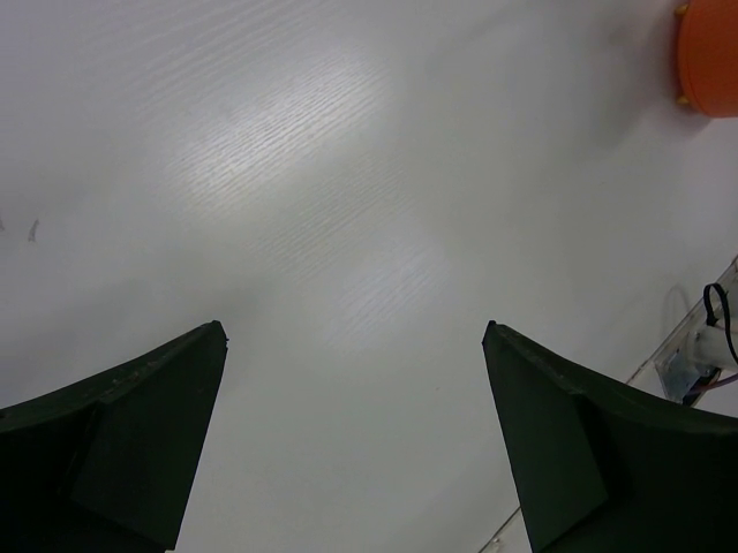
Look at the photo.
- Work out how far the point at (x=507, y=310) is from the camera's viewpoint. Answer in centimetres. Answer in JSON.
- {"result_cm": 42.1}
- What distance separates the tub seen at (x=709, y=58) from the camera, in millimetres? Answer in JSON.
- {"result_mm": 436}
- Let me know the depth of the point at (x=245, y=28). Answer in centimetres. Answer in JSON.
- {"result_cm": 27.8}
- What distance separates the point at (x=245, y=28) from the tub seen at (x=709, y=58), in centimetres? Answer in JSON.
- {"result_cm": 44.0}
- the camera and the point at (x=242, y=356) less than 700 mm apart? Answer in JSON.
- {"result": true}
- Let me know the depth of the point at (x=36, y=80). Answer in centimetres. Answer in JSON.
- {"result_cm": 23.5}
